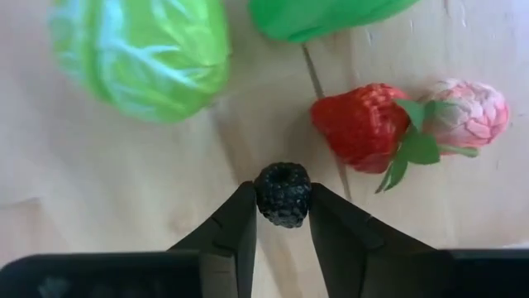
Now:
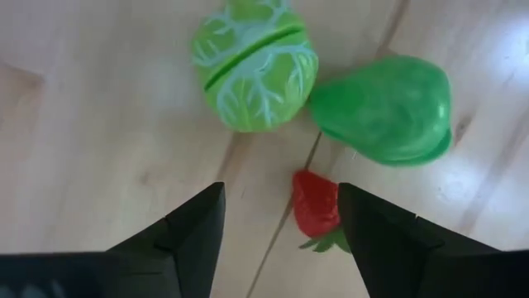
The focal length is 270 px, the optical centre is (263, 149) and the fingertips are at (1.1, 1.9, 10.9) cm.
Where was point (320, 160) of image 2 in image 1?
[331, 77]
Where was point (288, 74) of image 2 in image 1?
[150, 10]
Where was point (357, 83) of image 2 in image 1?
out of view
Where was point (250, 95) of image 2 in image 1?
[139, 70]
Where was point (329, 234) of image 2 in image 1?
[398, 154]
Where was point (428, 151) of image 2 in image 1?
out of view
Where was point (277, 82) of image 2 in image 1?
[148, 29]
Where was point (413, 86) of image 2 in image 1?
out of view
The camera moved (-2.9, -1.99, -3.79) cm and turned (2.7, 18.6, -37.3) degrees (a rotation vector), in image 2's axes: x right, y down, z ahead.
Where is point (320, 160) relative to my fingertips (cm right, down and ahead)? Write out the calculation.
In image 1: (331, 77)
Lens distortion: small
Without the rotation = (331, 77) rotated by (-2.7, -18.6, 37.3) degrees = (272, 119)
Parallax in x = 272 - 320 = -48 px
Pixels from centre = 272 - 263 = 9 px
Depth = (focal length × move right - pixels from centre × move ahead) / parallax = (270 × (-2.9) - 9 × (-3.79)) / (-48) = (-783 - (-34.11)) / (-48) = -748.89 / (-48) = 15.6 cm
Right of the camera = (x - centre x) × depth / focal length = (320 - 263) × 15.6 / 270 = 3.3 cm
Down from the camera = (y - centre y) × depth / focal length = (160 - 149) × 15.6 / 270 = 0.6 cm
Offset = (right, down, depth) - fingertips = (3.3, 0.6, 15.6) - (1.1, 1.9, 10.9) = (2.2, -1.3, 4.7) cm
Between the fingers? no
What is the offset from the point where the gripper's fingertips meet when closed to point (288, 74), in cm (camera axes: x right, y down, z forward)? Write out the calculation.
In image 1: (150, 10)
Lens distortion: small
Without the rotation = (150, 10) rotated by (-2.7, -18.6, 37.3) degrees = (167, -66)
Parallax in y = -66 - 74 = -140 px
Pixels from centre = -66 - 149 = -215 px
Depth = (focal length × move down - pixels from centre × move ahead) / parallax = (270 × (-1.99) - (-215) × (-3.79)) / (-140) = (-537.3 - 814.85) / (-140) = -1352.15 / (-140) = 9.7 cm
Right of the camera = (x - centre x) × depth / focal length = (288 - 263) × 9.7 / 270 = 0.9 cm
Down from the camera = (y - centre y) × depth / focal length = (74 - 149) × 9.7 / 270 = -2.7 cm
Offset = (right, down, depth) - fingertips = (0.9, -2.7, 9.7) - (1.1, 1.9, 10.9) = (-0.2, -4.6, -1.2) cm
Between the fingers? no
